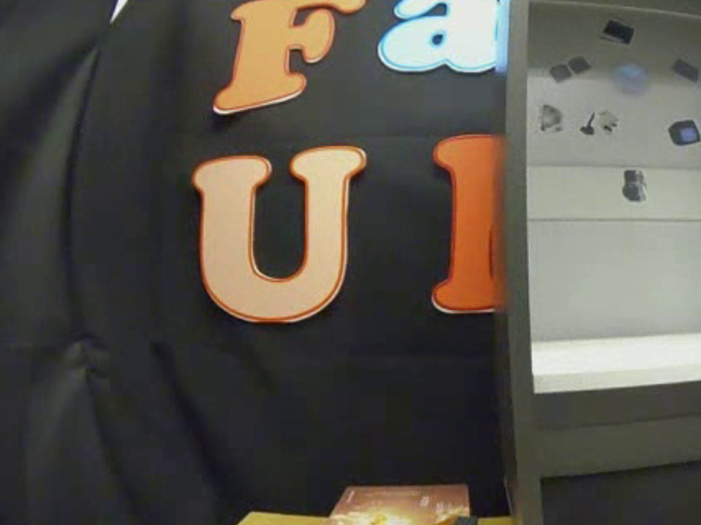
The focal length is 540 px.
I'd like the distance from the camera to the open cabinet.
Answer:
526 millimeters from the camera.
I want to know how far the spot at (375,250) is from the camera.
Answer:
Its depth is about 807 millimeters.
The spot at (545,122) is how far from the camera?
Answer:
587 millimeters from the camera.
